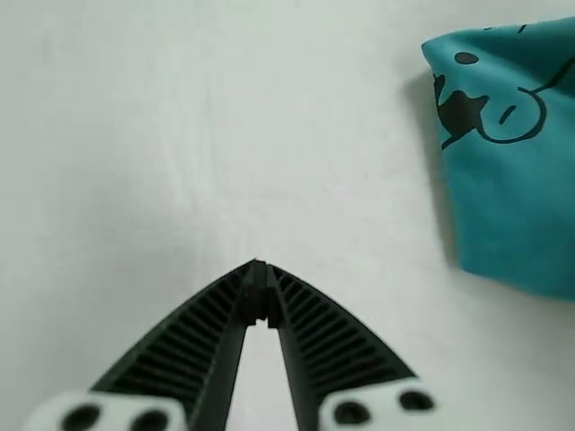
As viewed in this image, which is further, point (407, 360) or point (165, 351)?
point (407, 360)

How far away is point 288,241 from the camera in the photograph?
0.751 feet

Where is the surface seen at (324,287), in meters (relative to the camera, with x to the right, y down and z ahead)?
(0.020, 0.040, 0.219)

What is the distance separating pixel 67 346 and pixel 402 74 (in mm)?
259

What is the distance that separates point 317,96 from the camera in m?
0.243

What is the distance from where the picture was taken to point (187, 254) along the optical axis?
0.243 metres

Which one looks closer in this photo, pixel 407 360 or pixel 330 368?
pixel 330 368

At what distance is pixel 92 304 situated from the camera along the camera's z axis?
0.252 metres

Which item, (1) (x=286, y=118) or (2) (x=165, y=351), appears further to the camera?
(1) (x=286, y=118)

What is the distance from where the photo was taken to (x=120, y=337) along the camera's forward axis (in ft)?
0.799

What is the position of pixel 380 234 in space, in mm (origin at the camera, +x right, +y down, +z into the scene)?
(50, 11, 217)

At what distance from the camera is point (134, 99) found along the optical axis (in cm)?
27.5

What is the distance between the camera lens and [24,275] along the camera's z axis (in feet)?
0.884

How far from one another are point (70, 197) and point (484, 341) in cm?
26.2

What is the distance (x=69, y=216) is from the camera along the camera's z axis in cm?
27.0

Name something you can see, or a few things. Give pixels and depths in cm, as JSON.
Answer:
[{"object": "teal shirt", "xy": [508, 153], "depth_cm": 19.4}]

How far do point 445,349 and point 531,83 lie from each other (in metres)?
0.137

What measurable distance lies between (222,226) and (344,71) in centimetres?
11.8
